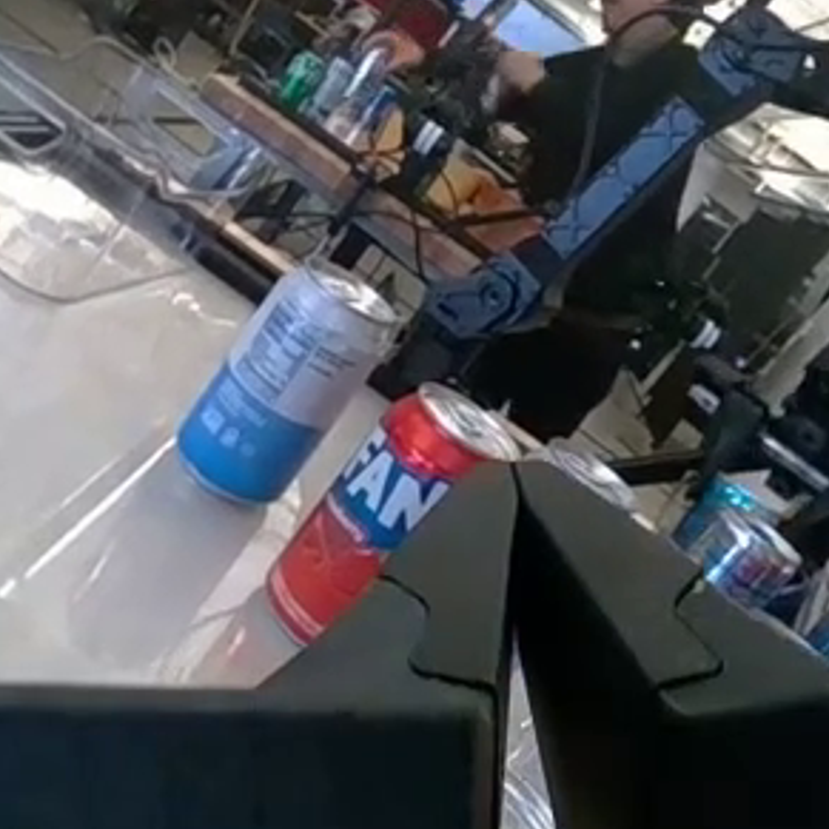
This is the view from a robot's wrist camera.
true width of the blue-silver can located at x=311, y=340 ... 6.1 cm
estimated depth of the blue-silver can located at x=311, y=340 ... 45.1 cm
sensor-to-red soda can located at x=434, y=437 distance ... 38.0 cm
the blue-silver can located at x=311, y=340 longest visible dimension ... 12.6 cm
